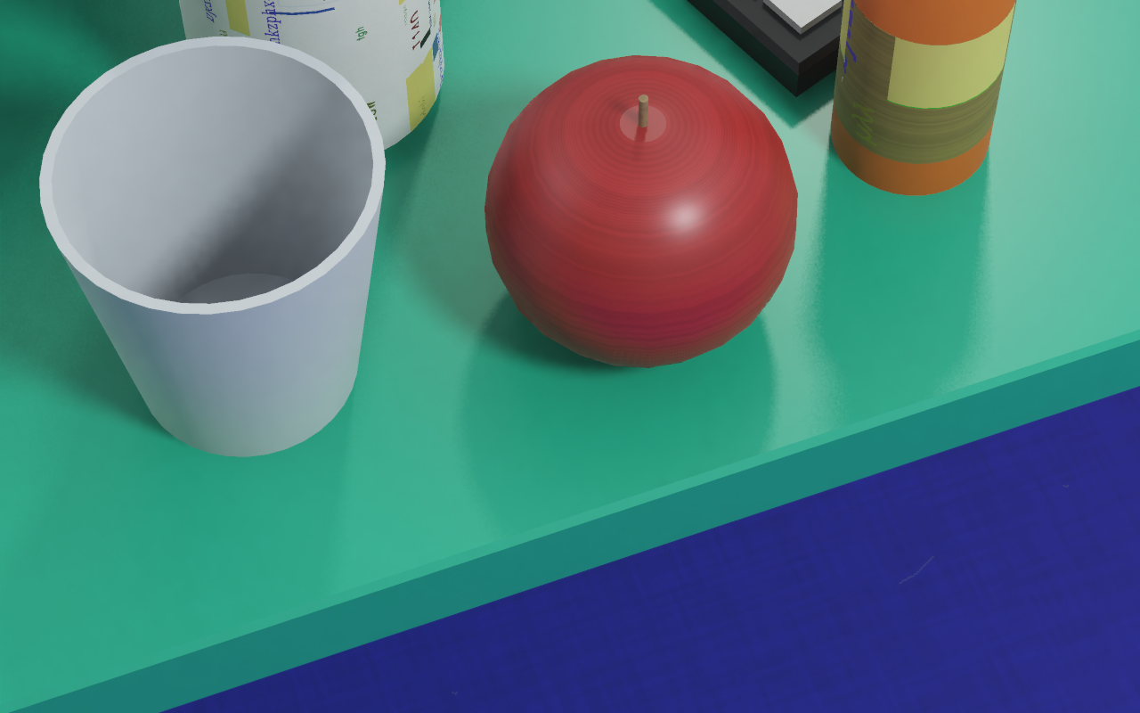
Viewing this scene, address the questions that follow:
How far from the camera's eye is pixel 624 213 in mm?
723

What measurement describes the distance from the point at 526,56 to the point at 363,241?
153 millimetres

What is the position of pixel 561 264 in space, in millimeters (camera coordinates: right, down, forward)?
(-2, -23, 731)

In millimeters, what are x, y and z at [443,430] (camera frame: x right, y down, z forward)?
(-34, 20, 771)

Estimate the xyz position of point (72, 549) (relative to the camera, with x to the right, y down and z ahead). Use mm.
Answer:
(-130, 50, 752)

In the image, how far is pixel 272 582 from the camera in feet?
2.449

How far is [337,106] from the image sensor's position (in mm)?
729

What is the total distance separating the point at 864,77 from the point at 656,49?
83 mm

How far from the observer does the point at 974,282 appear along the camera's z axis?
0.796m

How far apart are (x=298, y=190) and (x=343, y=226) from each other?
0.057 feet

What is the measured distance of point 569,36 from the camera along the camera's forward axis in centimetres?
84.5

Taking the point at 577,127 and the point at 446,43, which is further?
the point at 446,43

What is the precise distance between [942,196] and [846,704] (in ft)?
2.175

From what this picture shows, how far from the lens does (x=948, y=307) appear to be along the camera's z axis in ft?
2.596

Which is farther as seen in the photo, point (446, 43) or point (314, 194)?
point (446, 43)

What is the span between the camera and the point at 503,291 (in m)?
0.795

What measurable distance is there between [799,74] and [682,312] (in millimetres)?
117

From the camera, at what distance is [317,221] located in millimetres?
769

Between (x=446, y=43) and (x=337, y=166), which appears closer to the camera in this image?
(x=337, y=166)

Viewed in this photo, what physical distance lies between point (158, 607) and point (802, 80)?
23.9 centimetres

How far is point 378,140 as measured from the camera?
715mm
